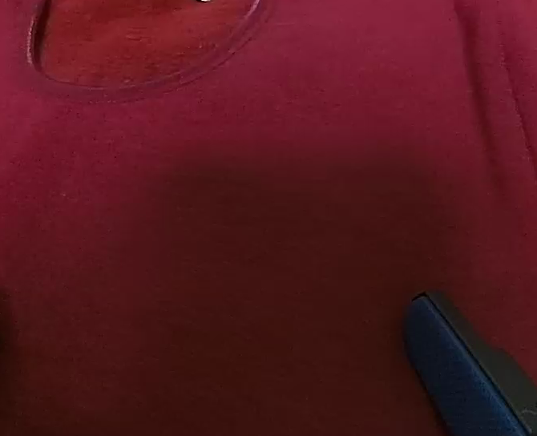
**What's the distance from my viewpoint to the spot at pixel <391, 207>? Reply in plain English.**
I'd estimate 13 centimetres.

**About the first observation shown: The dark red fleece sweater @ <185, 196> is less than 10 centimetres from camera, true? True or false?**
False.

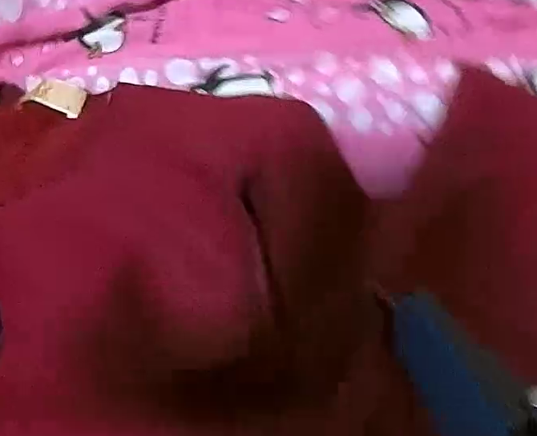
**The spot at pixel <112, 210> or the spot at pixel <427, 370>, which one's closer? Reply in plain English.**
The spot at pixel <427, 370>, by the look of it.

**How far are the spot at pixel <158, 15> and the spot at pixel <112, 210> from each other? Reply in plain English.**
My estimate is 14 centimetres.

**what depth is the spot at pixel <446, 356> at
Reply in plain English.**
Depth: 10 centimetres.

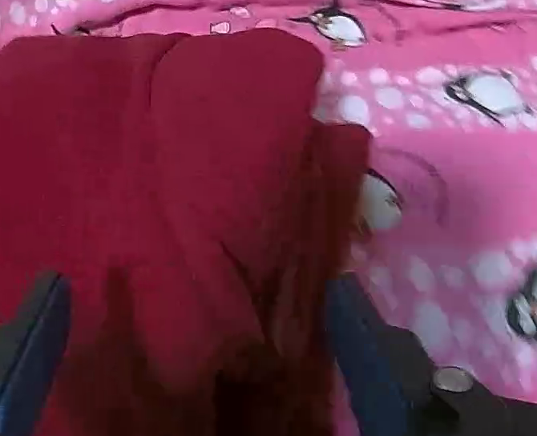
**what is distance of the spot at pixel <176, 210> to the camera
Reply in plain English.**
Roughly 17 centimetres.

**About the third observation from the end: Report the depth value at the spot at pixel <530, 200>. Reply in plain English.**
I'd estimate 12 centimetres.

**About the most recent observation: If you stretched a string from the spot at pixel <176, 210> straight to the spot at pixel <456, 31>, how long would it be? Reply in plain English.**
approx 23 centimetres

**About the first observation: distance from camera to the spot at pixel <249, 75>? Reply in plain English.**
Roughly 16 centimetres.

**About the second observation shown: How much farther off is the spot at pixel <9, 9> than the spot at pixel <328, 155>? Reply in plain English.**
7 centimetres behind.

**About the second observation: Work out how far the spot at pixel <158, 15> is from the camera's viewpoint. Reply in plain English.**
27 centimetres from the camera.

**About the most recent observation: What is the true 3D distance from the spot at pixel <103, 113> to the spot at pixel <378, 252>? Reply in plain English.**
They're about 13 centimetres apart.

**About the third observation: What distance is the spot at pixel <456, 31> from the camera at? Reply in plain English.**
Depth: 29 centimetres.

